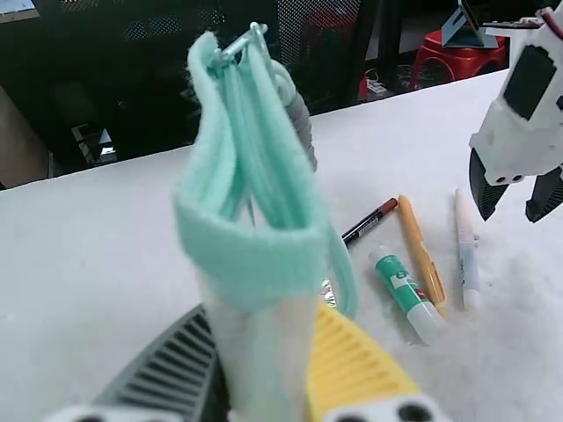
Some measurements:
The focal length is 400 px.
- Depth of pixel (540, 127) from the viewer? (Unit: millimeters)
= 228
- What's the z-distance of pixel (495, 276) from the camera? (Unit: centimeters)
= 29.8
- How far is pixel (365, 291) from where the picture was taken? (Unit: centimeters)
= 29.6
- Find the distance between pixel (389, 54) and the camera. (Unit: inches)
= 81.9
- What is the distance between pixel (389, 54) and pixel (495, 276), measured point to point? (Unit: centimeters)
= 202.4
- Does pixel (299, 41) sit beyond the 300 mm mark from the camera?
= Yes
